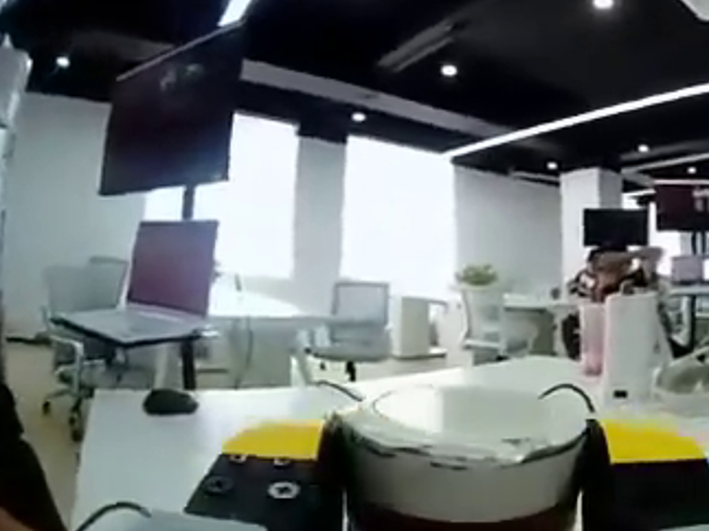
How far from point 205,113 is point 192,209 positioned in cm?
30.0

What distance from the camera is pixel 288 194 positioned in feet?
16.658

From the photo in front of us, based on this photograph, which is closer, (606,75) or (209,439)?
(209,439)

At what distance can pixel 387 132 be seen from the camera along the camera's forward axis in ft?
18.733

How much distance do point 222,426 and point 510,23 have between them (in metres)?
3.471

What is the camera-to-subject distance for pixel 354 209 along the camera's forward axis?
5538 mm

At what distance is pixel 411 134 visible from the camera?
5.771 m

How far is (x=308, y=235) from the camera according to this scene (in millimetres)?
5174

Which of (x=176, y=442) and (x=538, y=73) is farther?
(x=538, y=73)

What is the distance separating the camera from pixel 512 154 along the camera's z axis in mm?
5878

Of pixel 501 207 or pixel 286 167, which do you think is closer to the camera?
pixel 286 167

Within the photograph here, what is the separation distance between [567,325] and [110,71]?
5097 millimetres

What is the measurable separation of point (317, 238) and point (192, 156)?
4266 millimetres

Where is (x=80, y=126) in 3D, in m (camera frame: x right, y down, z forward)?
(-2.886, -1.265, 3.977)

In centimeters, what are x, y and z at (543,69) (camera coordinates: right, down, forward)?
(168.2, -179.8, 369.7)

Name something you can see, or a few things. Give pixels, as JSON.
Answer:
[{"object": "pale lid", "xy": [466, 428]}]

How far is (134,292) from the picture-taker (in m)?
1.156

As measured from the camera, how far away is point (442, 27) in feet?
10.791
